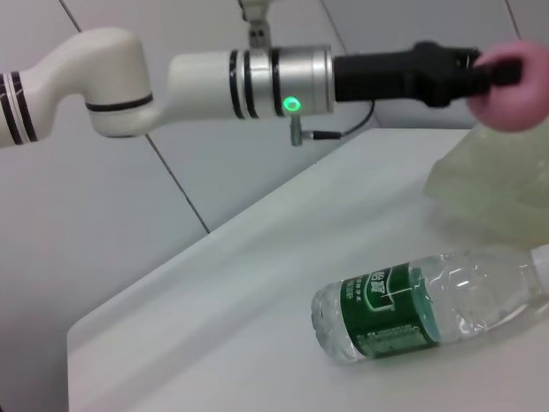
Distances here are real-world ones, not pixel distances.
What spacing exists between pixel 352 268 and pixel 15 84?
0.352 m

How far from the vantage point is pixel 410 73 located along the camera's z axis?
41.7 cm

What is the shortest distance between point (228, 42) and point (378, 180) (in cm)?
33.7

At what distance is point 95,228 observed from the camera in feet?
2.731

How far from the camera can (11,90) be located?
43.3cm

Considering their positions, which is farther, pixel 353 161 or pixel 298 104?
pixel 353 161

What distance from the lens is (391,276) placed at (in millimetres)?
387

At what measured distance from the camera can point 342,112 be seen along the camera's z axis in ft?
3.110

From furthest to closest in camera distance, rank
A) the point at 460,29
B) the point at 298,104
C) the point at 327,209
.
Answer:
1. the point at 327,209
2. the point at 460,29
3. the point at 298,104

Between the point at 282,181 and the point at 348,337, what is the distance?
56.6cm

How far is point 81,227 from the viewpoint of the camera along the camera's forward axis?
0.824m

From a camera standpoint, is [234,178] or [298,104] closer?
[298,104]

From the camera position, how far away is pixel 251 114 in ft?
1.484

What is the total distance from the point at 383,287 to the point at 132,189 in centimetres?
55.9

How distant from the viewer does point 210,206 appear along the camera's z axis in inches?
35.43

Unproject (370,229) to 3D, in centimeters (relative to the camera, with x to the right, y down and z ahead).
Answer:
(11.0, 2.7, 61.2)

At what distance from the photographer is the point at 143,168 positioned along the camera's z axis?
0.847m

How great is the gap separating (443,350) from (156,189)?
0.579m

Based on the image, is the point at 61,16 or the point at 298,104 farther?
the point at 61,16

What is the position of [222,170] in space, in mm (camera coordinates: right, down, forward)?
(-87, -59, 896)

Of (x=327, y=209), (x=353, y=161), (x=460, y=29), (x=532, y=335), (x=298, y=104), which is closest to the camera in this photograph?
(x=532, y=335)

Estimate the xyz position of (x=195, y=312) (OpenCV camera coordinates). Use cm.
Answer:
(-9.6, 12.9, 65.0)

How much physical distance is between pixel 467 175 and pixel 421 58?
0.163m
